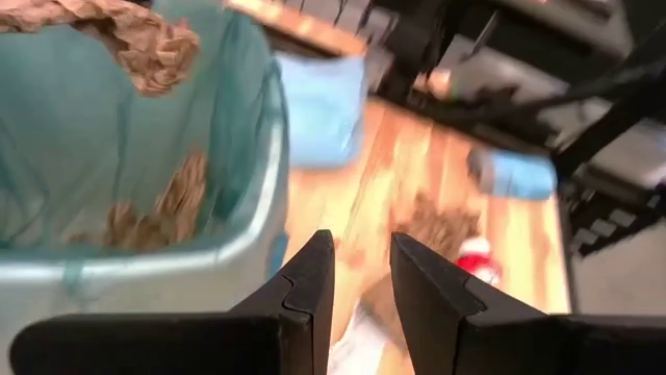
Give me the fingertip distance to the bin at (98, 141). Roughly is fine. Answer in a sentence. From the fingertips, the distance to the bin comes to 288 millimetres.
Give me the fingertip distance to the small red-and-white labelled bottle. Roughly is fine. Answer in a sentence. From the fingertips, the distance to the small red-and-white labelled bottle comes to 380 millimetres.
